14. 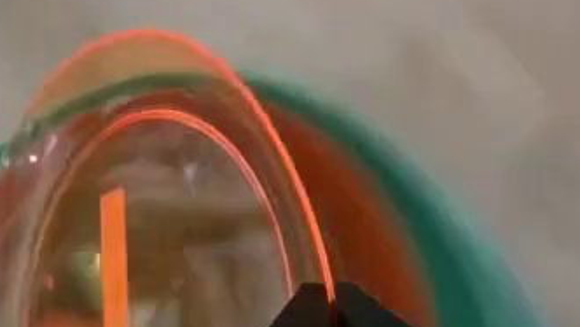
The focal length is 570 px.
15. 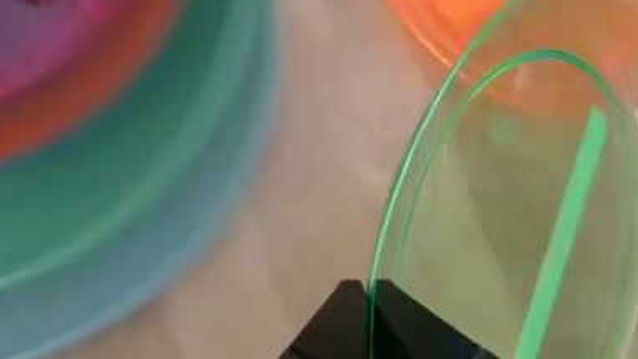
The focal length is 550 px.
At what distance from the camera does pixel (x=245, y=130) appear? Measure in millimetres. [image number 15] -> 221
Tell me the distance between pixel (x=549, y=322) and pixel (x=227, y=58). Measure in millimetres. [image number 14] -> 175
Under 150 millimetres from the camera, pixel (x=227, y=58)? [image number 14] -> no
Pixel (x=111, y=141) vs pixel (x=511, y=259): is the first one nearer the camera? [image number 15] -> yes
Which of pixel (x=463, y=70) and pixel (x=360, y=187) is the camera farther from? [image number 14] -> pixel (x=463, y=70)
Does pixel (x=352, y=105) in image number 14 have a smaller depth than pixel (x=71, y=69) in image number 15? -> no
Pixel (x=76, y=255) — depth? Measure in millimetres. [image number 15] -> 195
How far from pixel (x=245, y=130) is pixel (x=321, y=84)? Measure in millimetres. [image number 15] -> 45
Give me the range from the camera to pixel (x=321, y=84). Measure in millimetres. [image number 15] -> 246
